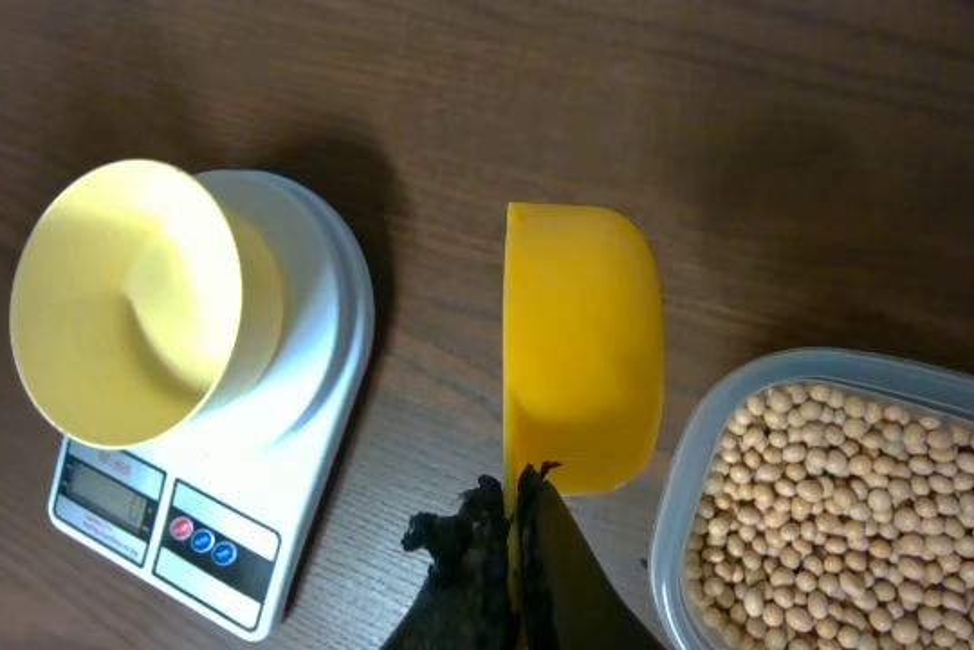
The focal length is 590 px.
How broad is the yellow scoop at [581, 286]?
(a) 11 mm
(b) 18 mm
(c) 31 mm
c

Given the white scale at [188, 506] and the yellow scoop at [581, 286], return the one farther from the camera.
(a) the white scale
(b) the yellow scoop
a

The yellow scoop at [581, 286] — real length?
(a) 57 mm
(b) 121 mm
a

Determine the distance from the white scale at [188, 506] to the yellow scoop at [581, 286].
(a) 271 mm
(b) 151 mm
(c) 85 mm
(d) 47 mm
a

